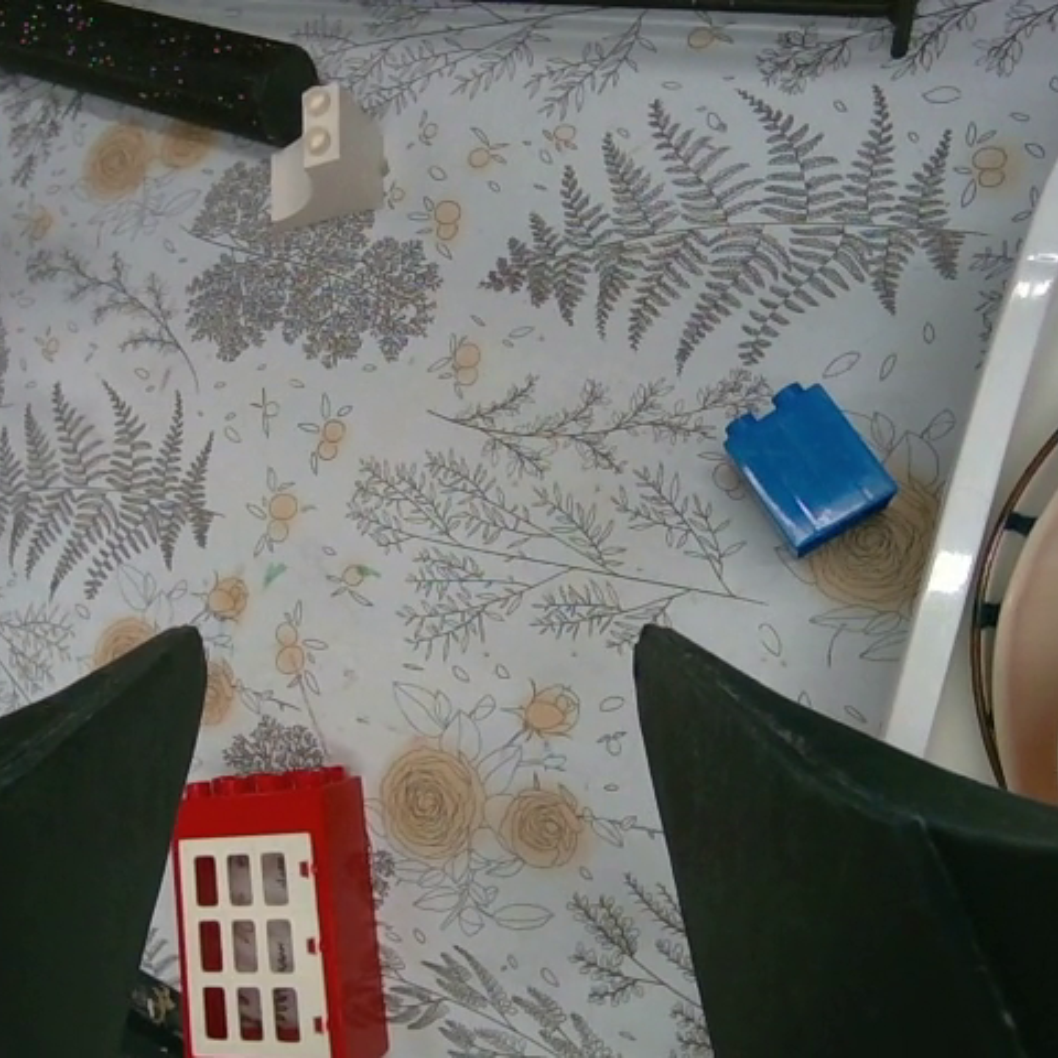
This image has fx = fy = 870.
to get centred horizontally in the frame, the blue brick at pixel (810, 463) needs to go left.
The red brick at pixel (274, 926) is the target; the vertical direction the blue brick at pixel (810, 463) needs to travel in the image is down.
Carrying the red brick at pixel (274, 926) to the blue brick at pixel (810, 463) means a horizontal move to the right in the frame.
